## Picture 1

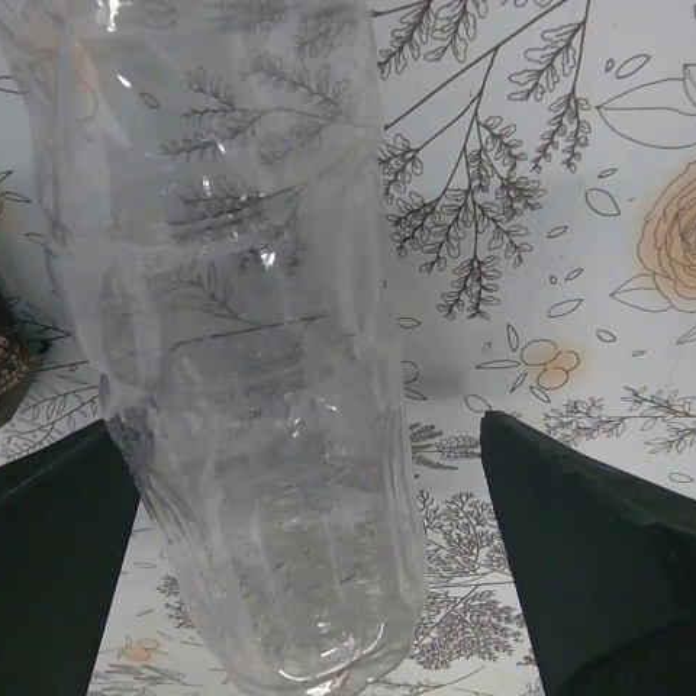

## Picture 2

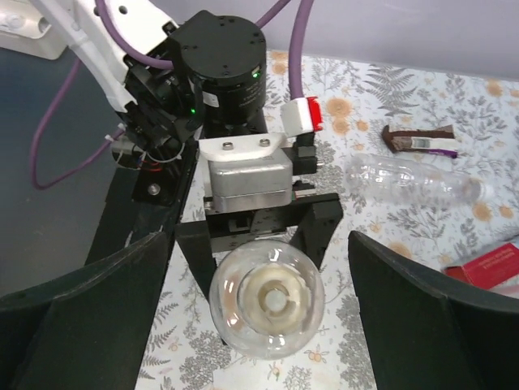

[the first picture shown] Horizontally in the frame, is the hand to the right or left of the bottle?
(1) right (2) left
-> (1)
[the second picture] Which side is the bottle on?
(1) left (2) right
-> (2)
